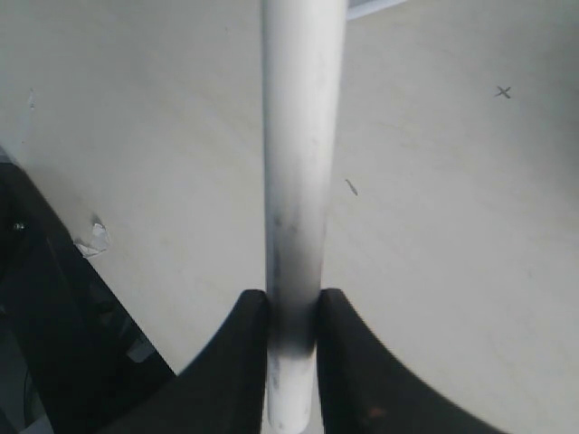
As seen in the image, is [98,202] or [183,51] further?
[98,202]

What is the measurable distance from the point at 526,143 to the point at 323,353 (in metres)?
0.204

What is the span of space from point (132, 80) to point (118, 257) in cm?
15.8

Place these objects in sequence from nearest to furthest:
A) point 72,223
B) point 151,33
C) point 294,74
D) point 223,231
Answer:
point 294,74 → point 223,231 → point 151,33 → point 72,223

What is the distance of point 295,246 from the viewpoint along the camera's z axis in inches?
3.96

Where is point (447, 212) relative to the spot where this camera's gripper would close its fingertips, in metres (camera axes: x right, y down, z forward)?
(0.094, -0.026, 0.149)

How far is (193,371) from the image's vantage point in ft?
0.258

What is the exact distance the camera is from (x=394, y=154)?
0.285 m

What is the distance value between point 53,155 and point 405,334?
374 mm

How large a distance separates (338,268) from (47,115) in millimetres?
343

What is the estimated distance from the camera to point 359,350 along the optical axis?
0.280 ft

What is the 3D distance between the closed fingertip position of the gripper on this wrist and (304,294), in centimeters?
1.7

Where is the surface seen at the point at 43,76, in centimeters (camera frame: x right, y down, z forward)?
(-24.8, -12.6, 45.8)

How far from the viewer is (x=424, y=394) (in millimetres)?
71

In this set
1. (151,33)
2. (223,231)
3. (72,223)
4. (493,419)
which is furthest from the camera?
(72,223)

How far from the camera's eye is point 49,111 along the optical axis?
453mm

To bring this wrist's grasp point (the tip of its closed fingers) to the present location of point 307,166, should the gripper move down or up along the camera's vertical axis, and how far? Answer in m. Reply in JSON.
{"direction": "up", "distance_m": 0.040}

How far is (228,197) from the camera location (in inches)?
13.67

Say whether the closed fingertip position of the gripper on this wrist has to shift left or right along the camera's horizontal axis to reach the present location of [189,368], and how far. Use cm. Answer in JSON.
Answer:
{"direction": "left", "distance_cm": 1.9}

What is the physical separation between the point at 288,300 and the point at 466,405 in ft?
0.690

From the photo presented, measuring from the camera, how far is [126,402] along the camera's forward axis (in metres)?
0.419

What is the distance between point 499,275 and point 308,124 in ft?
0.698

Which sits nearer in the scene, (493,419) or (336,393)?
(336,393)

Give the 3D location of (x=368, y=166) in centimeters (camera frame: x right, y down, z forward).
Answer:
(5.3, -2.2, 29.3)

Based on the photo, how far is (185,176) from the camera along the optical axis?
1.209ft

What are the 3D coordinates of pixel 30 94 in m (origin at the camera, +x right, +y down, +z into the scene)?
(-0.268, -0.110, 0.468)
